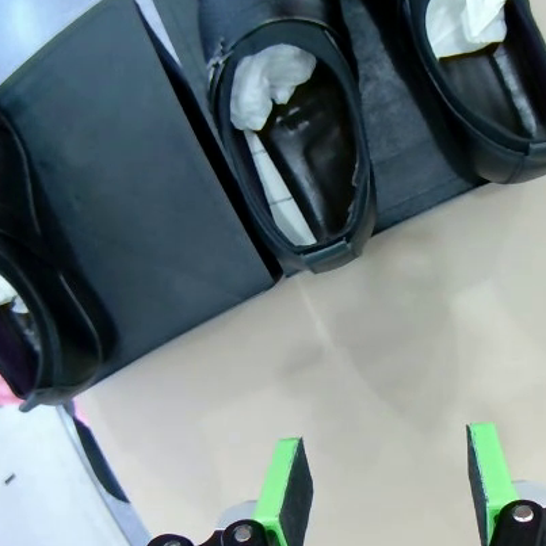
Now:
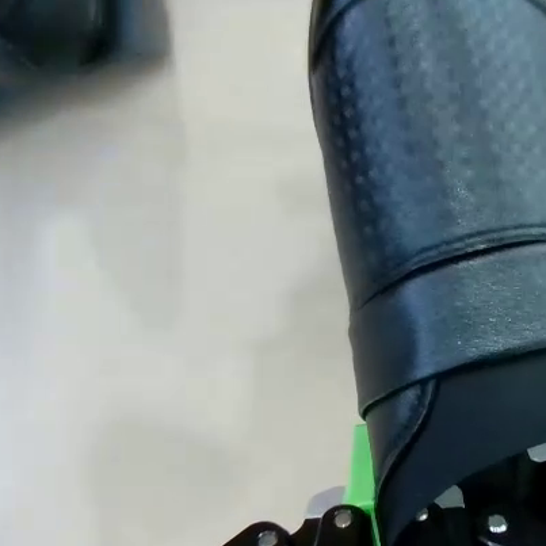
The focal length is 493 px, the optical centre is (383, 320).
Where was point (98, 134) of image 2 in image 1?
[491, 215]
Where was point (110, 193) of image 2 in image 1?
[516, 263]
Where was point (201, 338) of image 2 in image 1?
out of view
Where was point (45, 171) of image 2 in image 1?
[445, 254]
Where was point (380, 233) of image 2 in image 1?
moved
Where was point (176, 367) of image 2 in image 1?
out of view
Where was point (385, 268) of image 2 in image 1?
moved
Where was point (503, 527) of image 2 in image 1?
on the gripper
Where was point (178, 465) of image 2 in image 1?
out of view
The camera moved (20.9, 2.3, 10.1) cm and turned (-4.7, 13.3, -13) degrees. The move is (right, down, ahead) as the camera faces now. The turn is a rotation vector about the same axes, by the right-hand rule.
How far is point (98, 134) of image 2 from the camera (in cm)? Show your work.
Same point in image 1: (491, 215)
Lens distortion: too large to triangulate
Estimated depth: about 27.6 cm
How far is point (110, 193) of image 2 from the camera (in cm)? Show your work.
Same point in image 1: (516, 263)
Lens distortion: too large to triangulate
Estimated depth: about 28.6 cm
